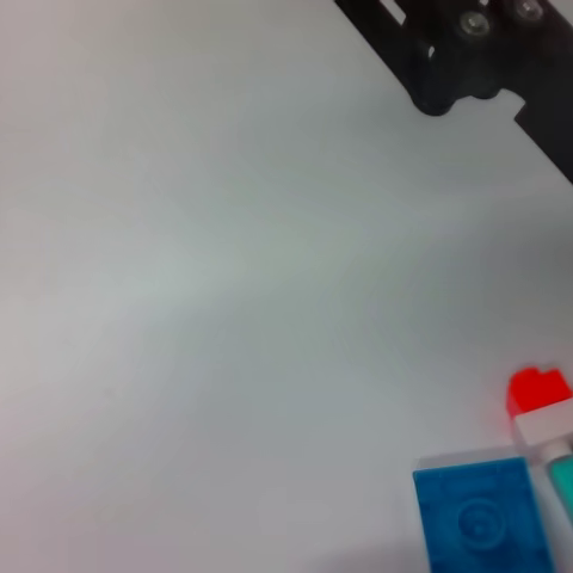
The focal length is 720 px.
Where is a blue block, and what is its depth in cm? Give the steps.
Position in the image: (481, 522)
Edge pixels: (424, 529), (538, 514)
Size in pixels = sqrt((538 - 424)**2 + (529 - 514)**2) = 115 px
Physical size ~ 3.1 cm
Depth = focal length * physical size / size in pixels = 720 * 3.1 / 115 = 19.4 cm
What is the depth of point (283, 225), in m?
0.28
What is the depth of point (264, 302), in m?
0.27
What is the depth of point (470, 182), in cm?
27.6
